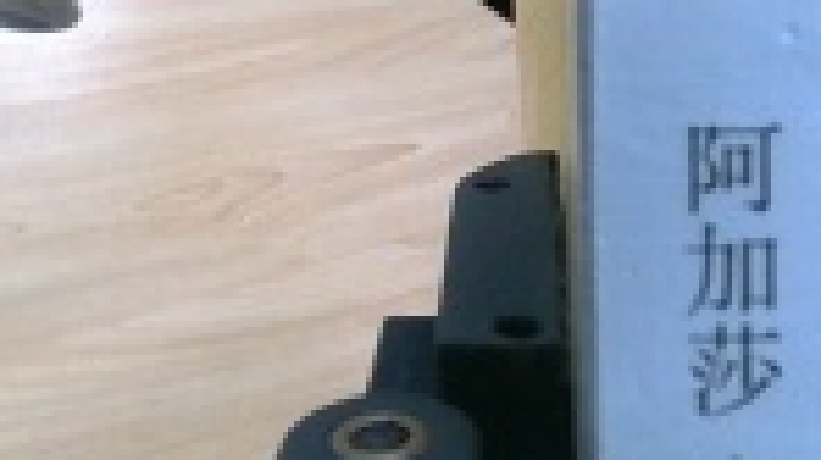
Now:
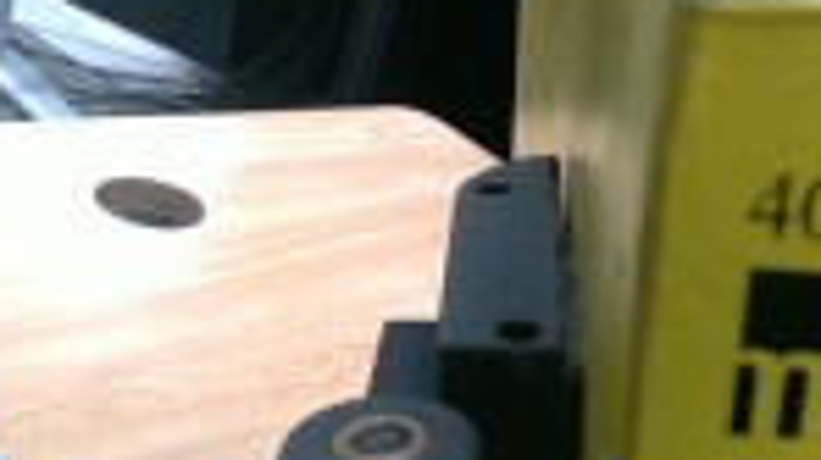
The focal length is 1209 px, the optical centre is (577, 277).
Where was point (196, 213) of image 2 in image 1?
[70, 14]
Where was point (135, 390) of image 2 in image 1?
out of view
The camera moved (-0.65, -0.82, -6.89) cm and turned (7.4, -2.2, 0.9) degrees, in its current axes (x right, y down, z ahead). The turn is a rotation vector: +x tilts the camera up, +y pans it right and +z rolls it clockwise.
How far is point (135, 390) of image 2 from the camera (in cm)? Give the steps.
Match in image 1: out of view, so can't triangulate
Depth by eye ≈ 42.6 cm
